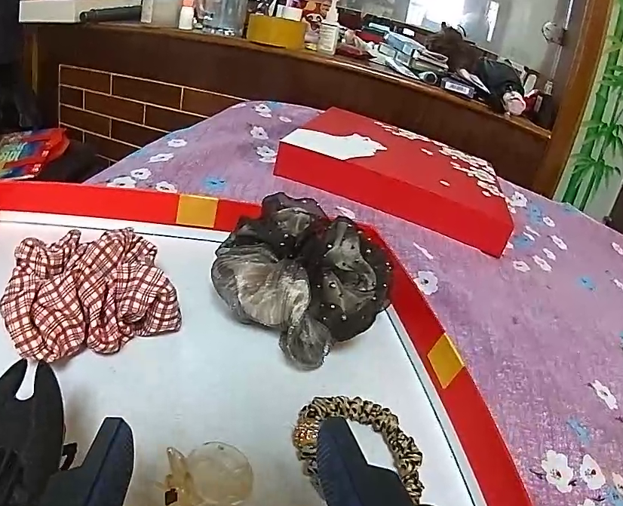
Depth difference? pixel <219, 182> vs. pixel <546, 451>.
a) 100 mm b) 184 mm

b)

Give the depth of the red tray at pixel <457, 363> relative to the camera.
a) 318 mm b) 222 mm

b)

Which is closer to where the photo was taken from, pixel <129, 86> or pixel <287, 251>?
a) pixel <129, 86> b) pixel <287, 251>

b)

At what distance from the camera does pixel <43, 318> appear?
a) 739 mm b) 79 mm c) 351 mm d) 166 mm

d)

Which of the two, pixel <38, 82> or pixel <480, 5>, is further from the camera?
a) pixel <480, 5> b) pixel <38, 82>

b)

Estimate, in the real 3D scene, the distance from pixel <43, 318> to pixel <38, 82>.
a) 718 mm b) 2858 mm c) 1137 mm d) 1803 mm

c)

